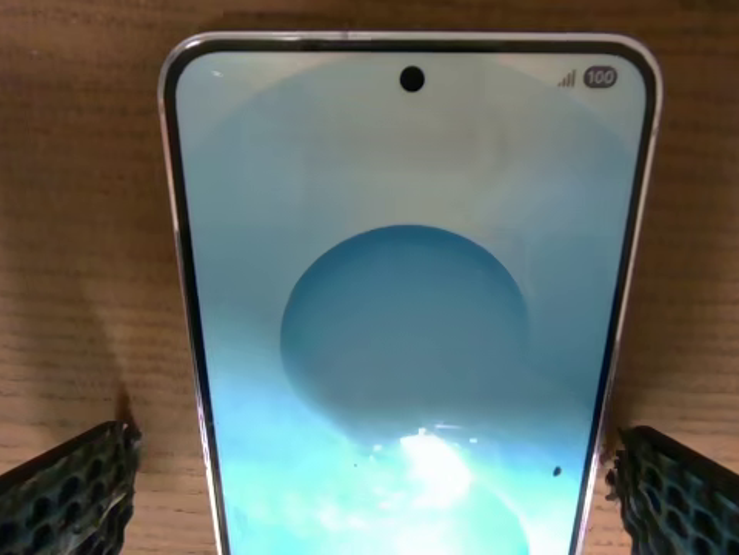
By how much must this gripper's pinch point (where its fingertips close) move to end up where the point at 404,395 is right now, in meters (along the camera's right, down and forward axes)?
(0.006, -0.014, -0.011)

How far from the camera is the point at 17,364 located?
0.089m

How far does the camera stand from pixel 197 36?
2.78 inches

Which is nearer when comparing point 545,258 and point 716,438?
point 545,258

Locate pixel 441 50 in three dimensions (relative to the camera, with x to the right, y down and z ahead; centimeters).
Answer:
(1.0, -3.2, 7.0)

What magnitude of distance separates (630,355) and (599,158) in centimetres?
3.9

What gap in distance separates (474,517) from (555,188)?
0.201 ft

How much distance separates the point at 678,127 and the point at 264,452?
87mm

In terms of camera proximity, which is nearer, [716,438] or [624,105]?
[624,105]

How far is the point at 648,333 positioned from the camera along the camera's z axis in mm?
90

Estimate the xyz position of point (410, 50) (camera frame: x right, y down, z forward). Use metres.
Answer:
(0.006, -0.032, 0.070)

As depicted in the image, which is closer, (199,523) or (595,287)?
(595,287)

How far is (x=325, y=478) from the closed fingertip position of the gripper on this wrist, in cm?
1.0

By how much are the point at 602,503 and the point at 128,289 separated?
0.101 metres

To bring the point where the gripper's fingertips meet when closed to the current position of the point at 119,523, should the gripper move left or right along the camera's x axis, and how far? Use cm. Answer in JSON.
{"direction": "left", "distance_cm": 4.2}

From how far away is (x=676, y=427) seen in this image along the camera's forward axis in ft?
0.316

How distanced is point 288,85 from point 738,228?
0.254 ft

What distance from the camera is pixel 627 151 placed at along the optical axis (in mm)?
72

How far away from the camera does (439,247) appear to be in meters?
0.077

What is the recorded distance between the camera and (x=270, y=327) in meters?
0.081

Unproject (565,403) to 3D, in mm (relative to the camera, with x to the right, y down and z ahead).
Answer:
(33, 21, 84)

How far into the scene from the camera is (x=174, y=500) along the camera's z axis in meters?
0.099

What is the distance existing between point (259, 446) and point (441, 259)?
4.6 cm

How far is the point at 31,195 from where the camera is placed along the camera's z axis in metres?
0.079
